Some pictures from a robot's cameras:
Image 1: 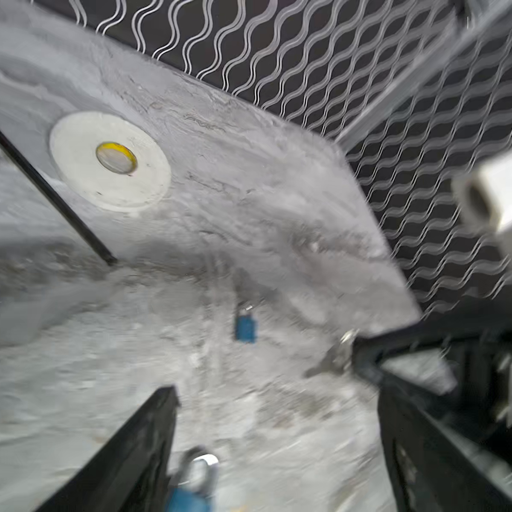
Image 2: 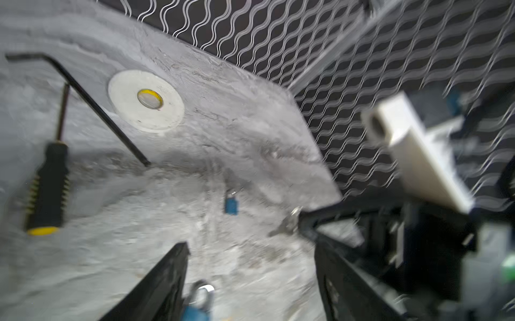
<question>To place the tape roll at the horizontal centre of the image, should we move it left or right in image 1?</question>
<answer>right</answer>
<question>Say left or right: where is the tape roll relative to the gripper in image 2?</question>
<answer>left</answer>
